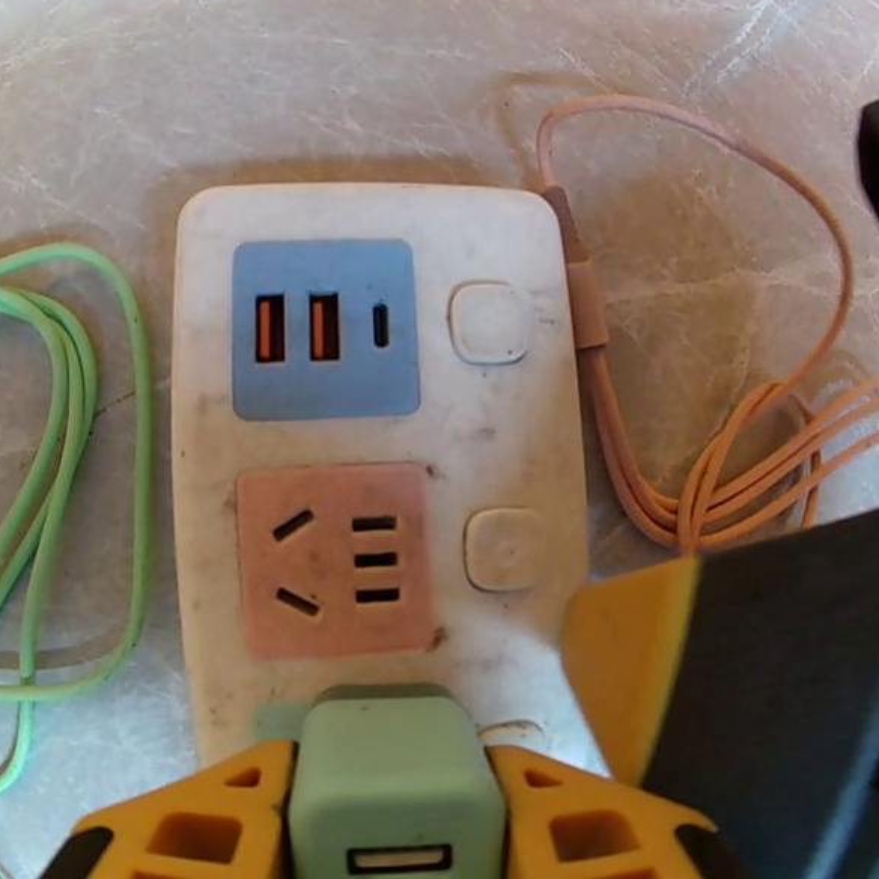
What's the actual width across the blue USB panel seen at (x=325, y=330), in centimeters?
around 3.3 centimeters
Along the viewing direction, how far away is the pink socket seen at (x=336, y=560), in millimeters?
around 108 millimeters
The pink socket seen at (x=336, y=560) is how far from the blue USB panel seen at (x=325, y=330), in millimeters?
around 40 millimeters
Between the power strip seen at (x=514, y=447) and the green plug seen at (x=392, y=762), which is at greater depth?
the power strip
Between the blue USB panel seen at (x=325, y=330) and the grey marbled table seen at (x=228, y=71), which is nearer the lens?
the blue USB panel
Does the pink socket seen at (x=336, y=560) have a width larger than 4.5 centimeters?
no
